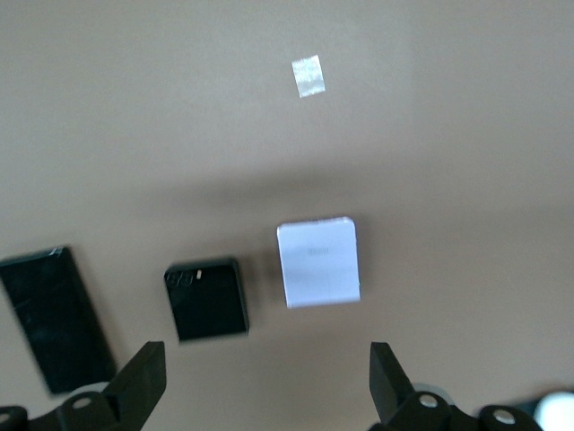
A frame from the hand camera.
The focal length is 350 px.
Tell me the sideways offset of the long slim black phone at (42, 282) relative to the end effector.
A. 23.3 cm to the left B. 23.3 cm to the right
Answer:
A
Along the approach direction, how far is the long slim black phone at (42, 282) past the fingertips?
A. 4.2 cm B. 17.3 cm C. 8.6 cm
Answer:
B
